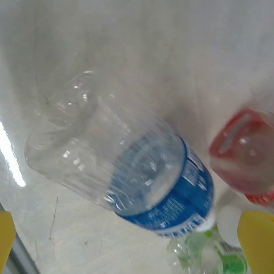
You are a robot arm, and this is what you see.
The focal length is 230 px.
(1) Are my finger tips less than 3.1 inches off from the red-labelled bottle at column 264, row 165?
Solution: no
